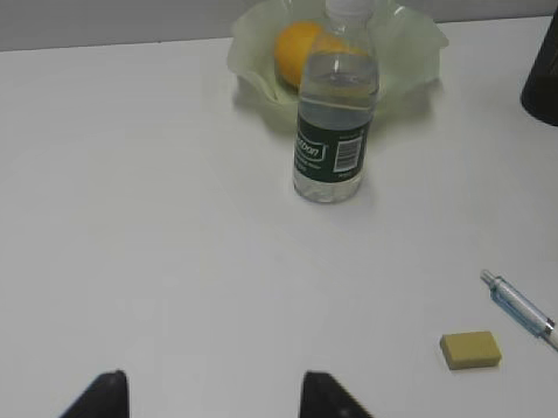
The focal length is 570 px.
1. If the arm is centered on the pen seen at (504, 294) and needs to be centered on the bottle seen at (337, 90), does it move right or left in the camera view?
left
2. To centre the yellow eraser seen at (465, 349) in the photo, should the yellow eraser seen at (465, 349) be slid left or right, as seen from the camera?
left
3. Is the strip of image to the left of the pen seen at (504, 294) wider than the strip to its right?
yes
